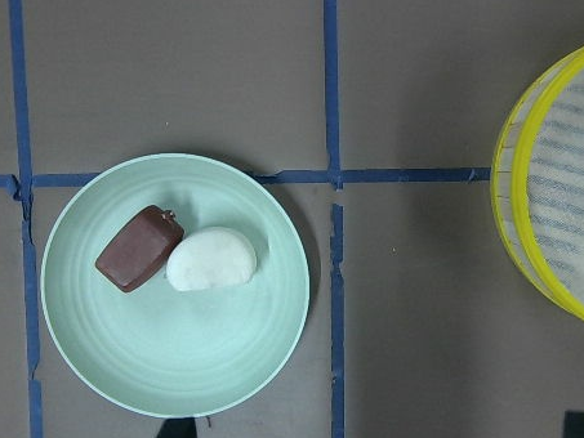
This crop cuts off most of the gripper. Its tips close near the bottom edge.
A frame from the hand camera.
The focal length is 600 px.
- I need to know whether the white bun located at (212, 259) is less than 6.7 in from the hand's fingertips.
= no
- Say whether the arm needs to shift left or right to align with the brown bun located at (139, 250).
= left
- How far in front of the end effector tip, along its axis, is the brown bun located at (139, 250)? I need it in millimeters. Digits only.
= 270
